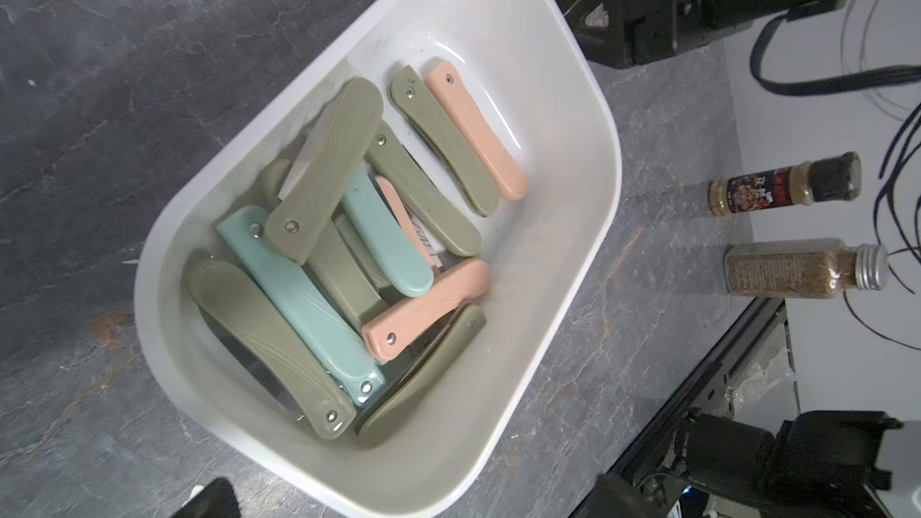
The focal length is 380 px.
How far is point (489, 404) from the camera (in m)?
0.20
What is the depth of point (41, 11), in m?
0.15
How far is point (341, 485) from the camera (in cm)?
15.3
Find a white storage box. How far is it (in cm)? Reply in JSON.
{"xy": [470, 11], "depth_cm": 21.3}
